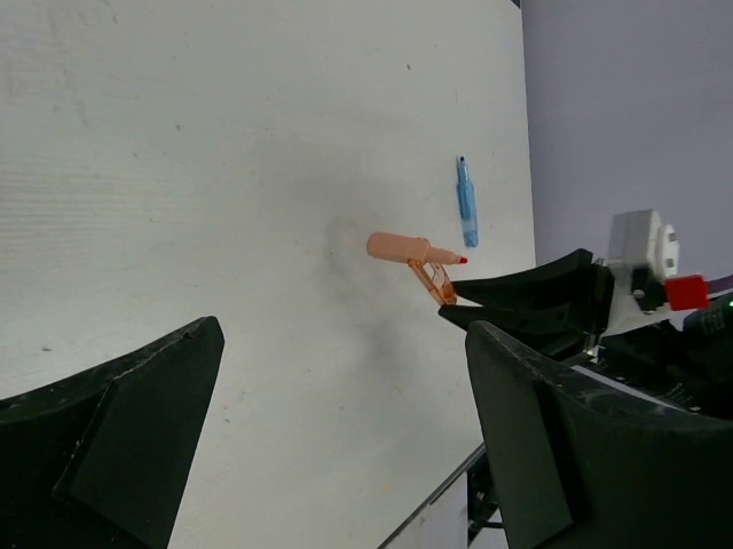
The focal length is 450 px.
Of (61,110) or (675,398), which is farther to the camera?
(675,398)

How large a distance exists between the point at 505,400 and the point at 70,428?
91mm

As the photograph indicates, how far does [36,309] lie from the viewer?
0.218 meters

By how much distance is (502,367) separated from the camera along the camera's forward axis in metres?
0.112

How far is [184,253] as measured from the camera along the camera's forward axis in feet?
0.918

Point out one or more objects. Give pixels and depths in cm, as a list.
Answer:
- blue pen (466,204): 56.6 cm

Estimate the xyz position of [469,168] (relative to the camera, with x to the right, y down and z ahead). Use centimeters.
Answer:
(14.7, -14.6, 59.4)

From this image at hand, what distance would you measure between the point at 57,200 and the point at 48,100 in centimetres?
5.0

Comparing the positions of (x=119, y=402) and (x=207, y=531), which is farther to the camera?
(x=207, y=531)

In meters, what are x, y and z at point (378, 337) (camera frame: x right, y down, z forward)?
(0.020, 0.058, 0.438)

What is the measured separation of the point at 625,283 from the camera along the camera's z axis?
0.270 metres

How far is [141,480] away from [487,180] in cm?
61.6

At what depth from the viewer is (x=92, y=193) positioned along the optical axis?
0.238 m

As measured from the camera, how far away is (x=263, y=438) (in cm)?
32.9

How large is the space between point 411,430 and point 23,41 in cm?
44.5

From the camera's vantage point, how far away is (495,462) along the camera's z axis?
4.63 inches

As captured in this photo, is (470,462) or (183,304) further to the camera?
(470,462)

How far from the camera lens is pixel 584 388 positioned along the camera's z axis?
8.7cm
